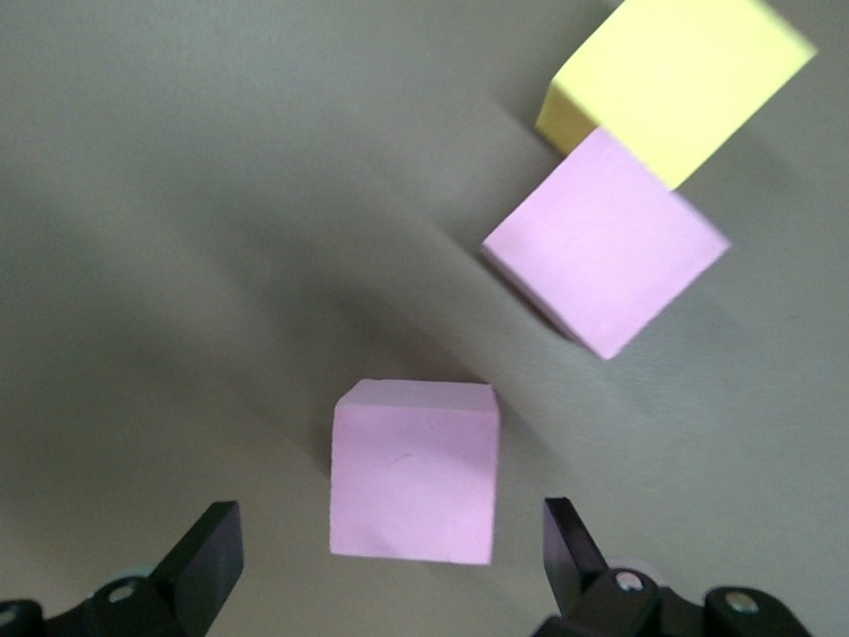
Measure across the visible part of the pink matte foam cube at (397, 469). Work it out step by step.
Real size ≈ 6.2 cm
Edges: (332, 466), (495, 475)
Apparent size = √((495 − 332)² + (475 − 466)²) = 163 px
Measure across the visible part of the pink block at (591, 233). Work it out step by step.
Real size ≈ 6.2 cm
Edges: (541, 184), (664, 305)
Apparent size = √((664 − 541)² + (305 − 184)²) = 173 px
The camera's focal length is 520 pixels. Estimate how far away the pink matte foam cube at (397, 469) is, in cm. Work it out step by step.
Distance from the camera = focal length × real size ÷ apparent size = 520 × 6.2 ÷ 163 = 19.8 cm
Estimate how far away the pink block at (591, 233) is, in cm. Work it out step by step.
Distance from the camera = focal length × real size ÷ apparent size = 520 × 6.2 ÷ 173 = 18.6 cm
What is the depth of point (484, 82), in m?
0.239
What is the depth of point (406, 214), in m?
0.246
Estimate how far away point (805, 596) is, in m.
0.241
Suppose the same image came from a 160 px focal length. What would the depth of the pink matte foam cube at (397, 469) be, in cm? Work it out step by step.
Distance from the camera = focal length × real size ÷ apparent size = 160 × 6.2 ÷ 163 = 6.1 cm
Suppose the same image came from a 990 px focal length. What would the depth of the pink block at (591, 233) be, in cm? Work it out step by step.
Distance from the camera = focal length × real size ÷ apparent size = 990 × 6.2 ÷ 173 = 35.5 cm
